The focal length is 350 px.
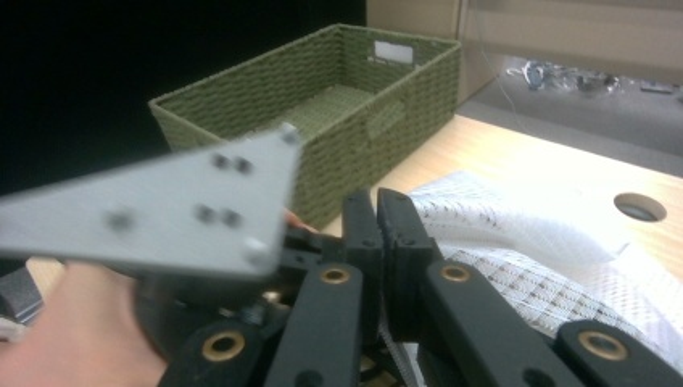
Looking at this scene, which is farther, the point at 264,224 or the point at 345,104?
the point at 345,104

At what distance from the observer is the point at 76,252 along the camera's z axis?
0.081 meters

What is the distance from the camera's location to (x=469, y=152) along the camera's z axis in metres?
0.506

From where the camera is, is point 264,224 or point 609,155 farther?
point 609,155

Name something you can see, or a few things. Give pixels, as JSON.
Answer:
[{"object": "mesh cloth", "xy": [532, 242]}]

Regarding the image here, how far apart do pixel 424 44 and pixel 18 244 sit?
22.82 inches

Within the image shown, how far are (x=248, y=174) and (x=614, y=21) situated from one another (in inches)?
63.78

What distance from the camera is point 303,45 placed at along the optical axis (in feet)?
2.003

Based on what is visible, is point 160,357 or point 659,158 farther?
point 659,158

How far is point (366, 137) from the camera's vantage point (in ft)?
1.372

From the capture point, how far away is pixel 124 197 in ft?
0.303

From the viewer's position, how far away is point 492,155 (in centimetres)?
49.4

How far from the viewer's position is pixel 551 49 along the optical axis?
4.585ft

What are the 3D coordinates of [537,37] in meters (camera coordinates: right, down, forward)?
(0.796, -0.630, 1.409)

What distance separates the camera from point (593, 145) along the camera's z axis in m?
1.481

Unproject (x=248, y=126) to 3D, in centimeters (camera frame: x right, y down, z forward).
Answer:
(-15.5, -11.2, 58.8)

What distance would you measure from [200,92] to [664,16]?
1.487m
